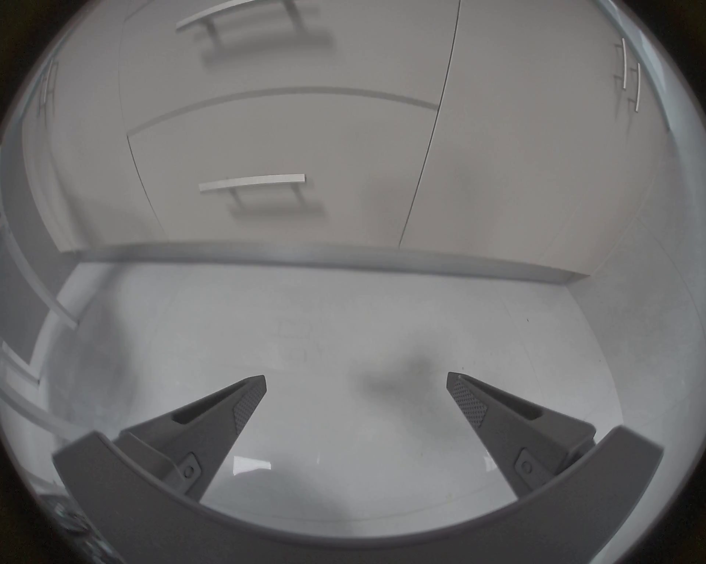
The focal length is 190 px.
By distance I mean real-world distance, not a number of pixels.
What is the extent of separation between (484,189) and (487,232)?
93 mm

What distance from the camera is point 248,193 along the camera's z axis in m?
0.246

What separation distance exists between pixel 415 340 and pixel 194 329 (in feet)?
1.374

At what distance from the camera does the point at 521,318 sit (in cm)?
39.1

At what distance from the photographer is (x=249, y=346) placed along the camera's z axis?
291 mm

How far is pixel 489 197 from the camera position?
0.254 metres

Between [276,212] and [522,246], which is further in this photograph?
[522,246]

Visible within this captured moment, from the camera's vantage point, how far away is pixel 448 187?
248mm

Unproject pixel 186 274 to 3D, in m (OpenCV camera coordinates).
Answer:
(-0.406, -0.018, 0.376)

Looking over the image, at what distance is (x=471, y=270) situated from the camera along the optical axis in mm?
460

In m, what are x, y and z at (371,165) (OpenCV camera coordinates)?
(0.025, -0.154, 0.229)

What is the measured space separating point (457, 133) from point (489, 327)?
38.3cm

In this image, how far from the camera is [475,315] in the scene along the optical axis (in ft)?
1.259

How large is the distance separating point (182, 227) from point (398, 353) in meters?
0.457

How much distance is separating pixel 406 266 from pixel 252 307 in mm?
349

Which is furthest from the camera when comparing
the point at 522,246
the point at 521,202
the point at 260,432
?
the point at 522,246

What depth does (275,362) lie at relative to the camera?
280 millimetres

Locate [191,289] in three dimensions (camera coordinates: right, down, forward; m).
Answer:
(-0.362, 0.016, 0.349)

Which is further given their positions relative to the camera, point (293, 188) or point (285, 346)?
point (285, 346)

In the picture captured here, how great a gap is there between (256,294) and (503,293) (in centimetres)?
61.7

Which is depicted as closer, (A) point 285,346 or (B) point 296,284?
(A) point 285,346

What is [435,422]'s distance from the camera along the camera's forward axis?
23.7 centimetres

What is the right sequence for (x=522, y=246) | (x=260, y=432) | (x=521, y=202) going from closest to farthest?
(x=260, y=432) < (x=521, y=202) < (x=522, y=246)
